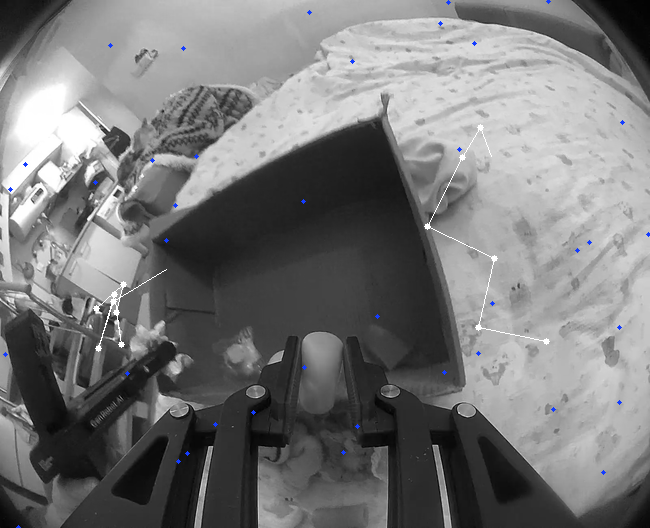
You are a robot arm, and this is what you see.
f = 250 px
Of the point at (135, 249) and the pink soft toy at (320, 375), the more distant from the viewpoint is the point at (135, 249).
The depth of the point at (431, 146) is 22.8 cm.
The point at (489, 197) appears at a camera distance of 22.5 cm.
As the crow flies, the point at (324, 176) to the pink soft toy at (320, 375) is 16.4 cm.
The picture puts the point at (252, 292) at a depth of 29.6 cm.
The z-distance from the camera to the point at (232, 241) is 29.8 cm.
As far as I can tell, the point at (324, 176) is 20.5 cm from the camera.
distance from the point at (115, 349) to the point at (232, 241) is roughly 156.4 cm
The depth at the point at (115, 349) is 115.2 cm.
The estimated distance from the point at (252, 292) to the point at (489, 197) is 30.2 cm.
